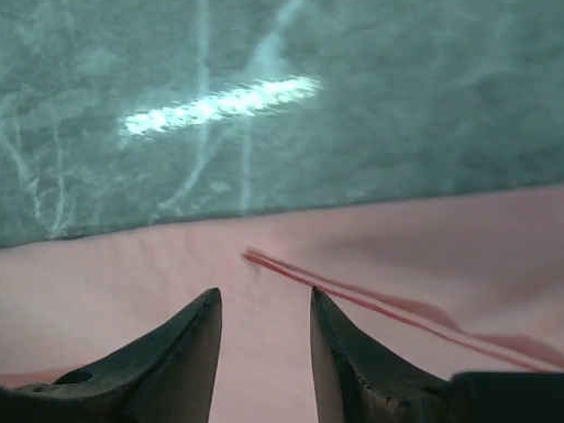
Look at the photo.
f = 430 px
Would you say the pink cloth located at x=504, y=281 is less than 15cm from the gripper's fingertips? Return a boolean.
true

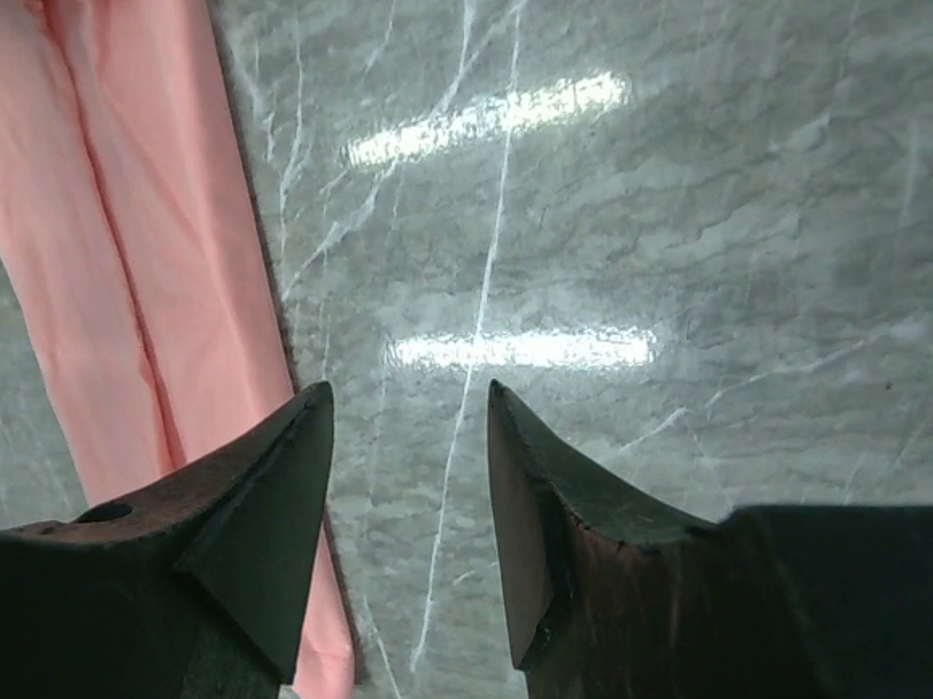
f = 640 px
Would you say the pink cloth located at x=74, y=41 is less than 10cm from the gripper's fingertips? Return a boolean.
false

